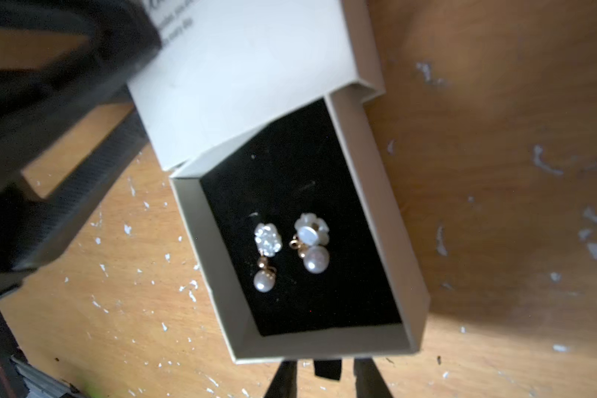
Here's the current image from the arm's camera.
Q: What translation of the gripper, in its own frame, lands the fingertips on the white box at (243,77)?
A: Left: 2.2 cm; up: 9.0 cm; forward: 1.9 cm
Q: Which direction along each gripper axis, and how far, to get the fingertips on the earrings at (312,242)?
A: Left: 0.3 cm; up: 3.5 cm; forward: 2.6 cm
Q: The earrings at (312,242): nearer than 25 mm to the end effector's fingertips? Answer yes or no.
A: No
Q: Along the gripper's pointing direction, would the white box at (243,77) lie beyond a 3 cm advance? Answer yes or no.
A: No
